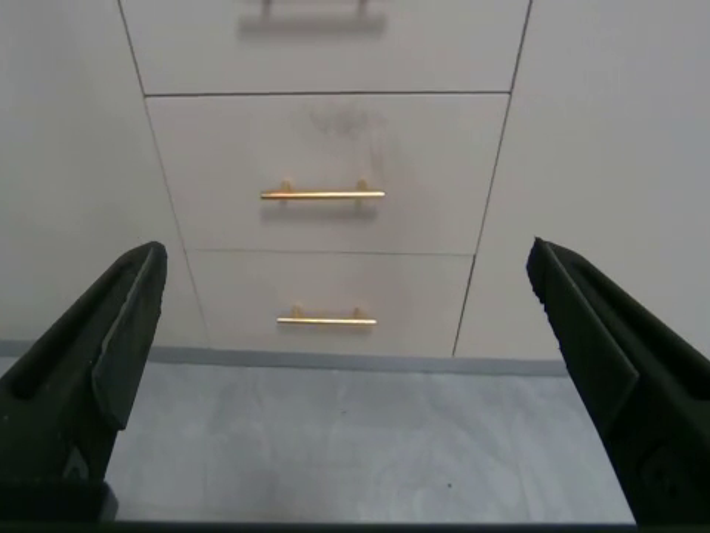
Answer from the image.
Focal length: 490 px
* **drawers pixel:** (x=324, y=156)
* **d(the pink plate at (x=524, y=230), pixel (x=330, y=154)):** no pink plate in this image
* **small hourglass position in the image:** no small hourglass in view
